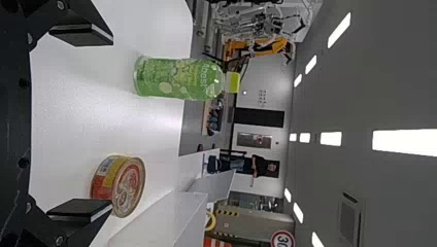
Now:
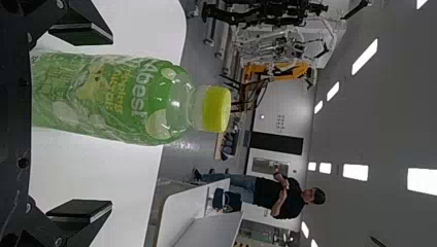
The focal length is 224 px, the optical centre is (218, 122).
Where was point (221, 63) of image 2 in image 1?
[203, 41]
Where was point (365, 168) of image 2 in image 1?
[339, 134]
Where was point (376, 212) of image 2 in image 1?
[348, 172]
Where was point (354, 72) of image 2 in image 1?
[329, 45]
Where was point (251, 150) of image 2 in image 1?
[236, 126]
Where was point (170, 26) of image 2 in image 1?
[183, 26]
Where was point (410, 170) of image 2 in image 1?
[375, 132]
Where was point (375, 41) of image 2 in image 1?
[348, 15]
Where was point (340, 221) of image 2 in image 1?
[318, 184]
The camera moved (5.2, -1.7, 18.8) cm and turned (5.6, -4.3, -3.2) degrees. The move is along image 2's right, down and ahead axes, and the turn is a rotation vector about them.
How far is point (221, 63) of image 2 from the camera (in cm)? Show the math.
In image 1: (203, 41)
Lens distortion: small
Corrected for the turn = (203, 41) rotated by (-5.6, 4.3, 3.2) degrees = (224, 65)
Shift in x = 224 − 221 = 3 px, too small to triangulate
Depth by eye ≈ 380.3 cm
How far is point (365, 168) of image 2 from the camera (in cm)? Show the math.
In image 1: (339, 134)
Lens distortion: small
Corrected for the turn = (339, 134) rotated by (-5.6, 4.3, 3.2) degrees = (362, 165)
Shift in x = 362 − 365 = -3 px, too small to triangulate
Depth by eye ≈ 403.9 cm
